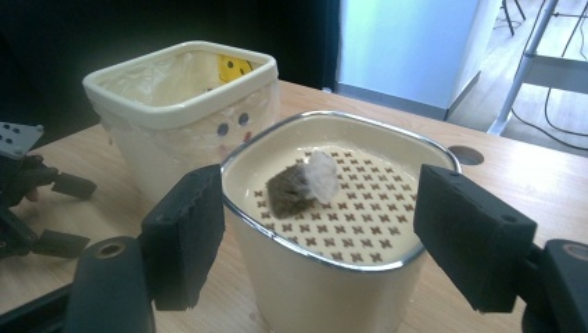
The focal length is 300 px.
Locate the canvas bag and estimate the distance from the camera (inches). I can't tell, because I don't see any canvas bag.
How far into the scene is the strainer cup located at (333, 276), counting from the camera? ~5.8 inches.
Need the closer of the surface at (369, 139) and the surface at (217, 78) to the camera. The surface at (369, 139).
